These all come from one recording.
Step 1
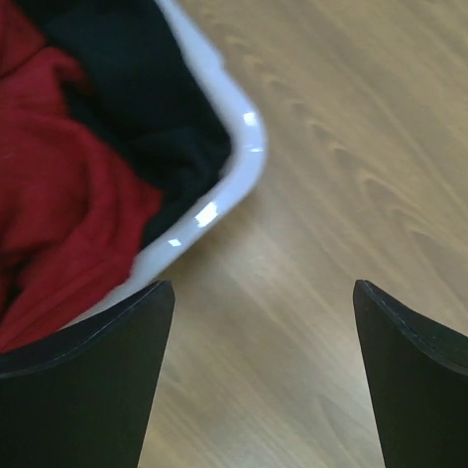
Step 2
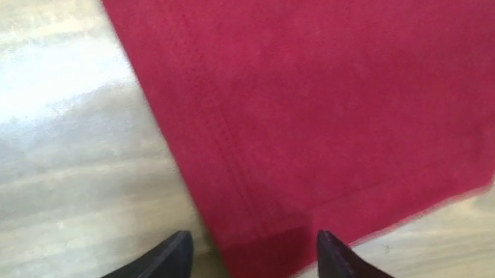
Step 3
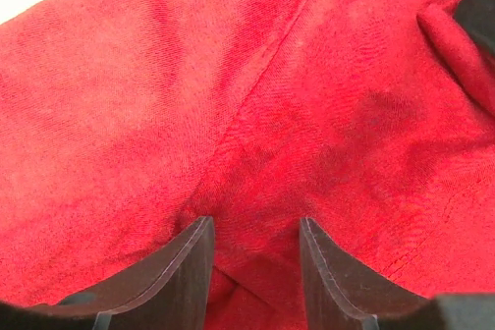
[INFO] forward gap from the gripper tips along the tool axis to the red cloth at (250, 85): 0.040 m
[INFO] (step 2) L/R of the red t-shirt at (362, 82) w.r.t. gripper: right
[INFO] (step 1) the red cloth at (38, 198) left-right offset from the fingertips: 0.097 m to the left
